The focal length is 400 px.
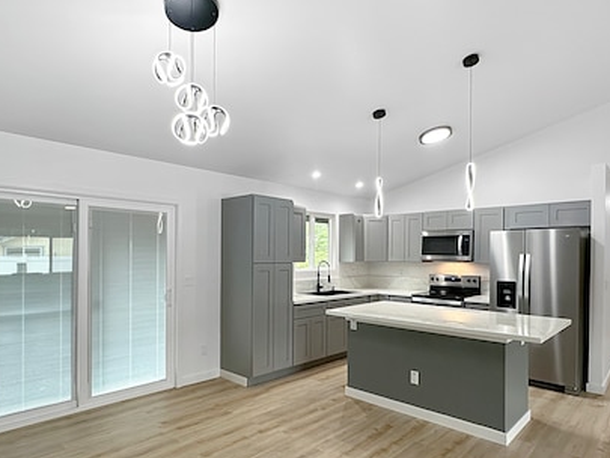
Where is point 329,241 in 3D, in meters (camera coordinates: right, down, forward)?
(0.42, 0.24, 6.83)

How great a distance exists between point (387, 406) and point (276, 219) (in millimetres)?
2448

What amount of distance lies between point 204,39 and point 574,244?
4112 mm

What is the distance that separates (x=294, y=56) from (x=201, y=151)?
1.65 metres

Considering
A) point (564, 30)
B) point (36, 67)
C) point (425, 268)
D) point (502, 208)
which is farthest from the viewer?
point (425, 268)

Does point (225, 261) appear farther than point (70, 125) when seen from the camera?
Yes

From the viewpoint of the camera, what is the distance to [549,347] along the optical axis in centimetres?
433

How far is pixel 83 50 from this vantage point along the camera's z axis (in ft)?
9.18

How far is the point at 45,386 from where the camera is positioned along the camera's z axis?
145 inches

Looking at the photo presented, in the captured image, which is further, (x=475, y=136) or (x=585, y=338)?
(x=475, y=136)

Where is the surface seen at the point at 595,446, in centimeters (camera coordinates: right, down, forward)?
(231, 173, 299)

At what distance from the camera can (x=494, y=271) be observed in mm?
4827

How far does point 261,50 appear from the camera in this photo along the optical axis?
10.1ft

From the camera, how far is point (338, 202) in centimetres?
681

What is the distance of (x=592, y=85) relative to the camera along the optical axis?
14.4ft

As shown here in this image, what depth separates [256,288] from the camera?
4.62 meters

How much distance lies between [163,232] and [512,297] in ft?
13.6

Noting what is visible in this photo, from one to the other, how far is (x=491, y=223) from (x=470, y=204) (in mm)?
2386

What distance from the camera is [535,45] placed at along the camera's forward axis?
11.6 feet

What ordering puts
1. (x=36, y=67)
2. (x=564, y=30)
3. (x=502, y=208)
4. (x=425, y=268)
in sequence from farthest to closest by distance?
1. (x=425, y=268)
2. (x=502, y=208)
3. (x=564, y=30)
4. (x=36, y=67)

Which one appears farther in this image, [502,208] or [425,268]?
[425,268]

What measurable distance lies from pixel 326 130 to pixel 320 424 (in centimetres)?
302

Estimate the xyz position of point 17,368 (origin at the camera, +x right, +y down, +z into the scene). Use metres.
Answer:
(-2.54, 1.25, 3.56)
